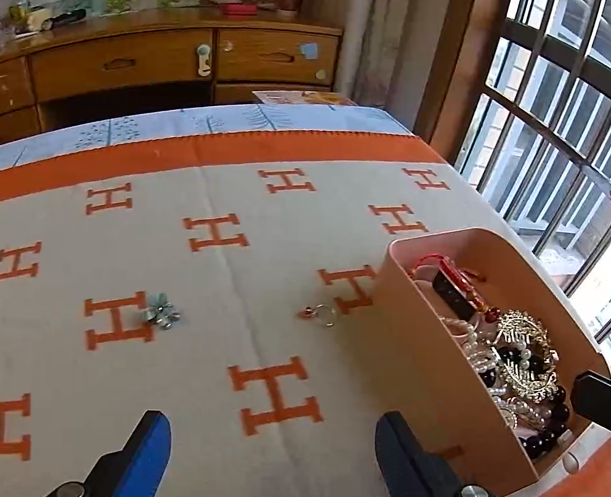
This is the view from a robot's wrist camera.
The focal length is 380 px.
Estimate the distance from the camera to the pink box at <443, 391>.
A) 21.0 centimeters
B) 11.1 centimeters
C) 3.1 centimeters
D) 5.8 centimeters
A)
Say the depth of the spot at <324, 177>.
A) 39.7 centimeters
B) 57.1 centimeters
A)
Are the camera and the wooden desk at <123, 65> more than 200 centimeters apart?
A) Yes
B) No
B)
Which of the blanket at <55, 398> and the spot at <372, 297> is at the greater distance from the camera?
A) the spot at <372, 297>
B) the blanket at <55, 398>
A)
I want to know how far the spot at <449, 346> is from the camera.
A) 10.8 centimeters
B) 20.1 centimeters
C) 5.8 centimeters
B)
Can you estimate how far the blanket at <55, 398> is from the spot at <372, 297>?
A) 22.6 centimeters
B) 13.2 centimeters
A)
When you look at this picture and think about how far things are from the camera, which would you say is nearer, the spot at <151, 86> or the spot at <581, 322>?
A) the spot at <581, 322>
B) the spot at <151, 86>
A)
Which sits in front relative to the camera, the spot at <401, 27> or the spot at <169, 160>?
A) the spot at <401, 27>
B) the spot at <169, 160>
B)
